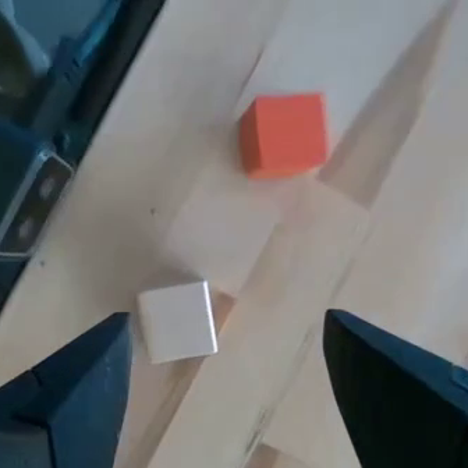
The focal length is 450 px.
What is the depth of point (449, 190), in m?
0.226
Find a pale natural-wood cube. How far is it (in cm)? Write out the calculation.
Location: (173, 307)
Edge pixels: (171, 286), (183, 359)
Size in the image = sqrt((183 - 171)**2 + (359 - 286)**2) = 74 px
True size ~ 3.1 cm
Depth = focal length * true size / size in the image = 450 * 3.1 / 74 = 18.9 cm
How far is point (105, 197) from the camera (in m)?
0.209
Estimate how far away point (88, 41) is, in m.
0.196
